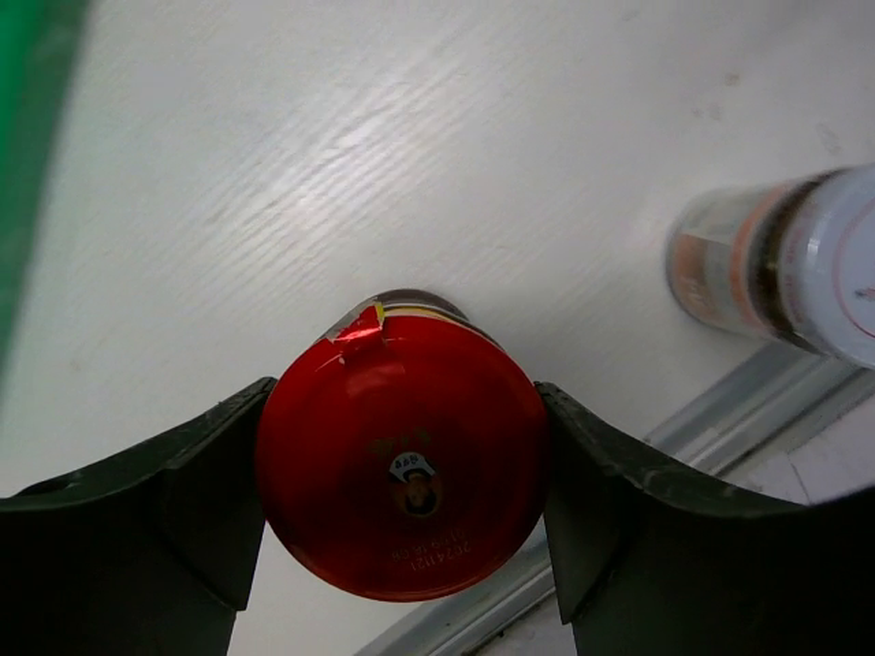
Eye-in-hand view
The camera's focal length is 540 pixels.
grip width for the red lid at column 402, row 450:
6.2 cm
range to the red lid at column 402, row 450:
11.1 cm
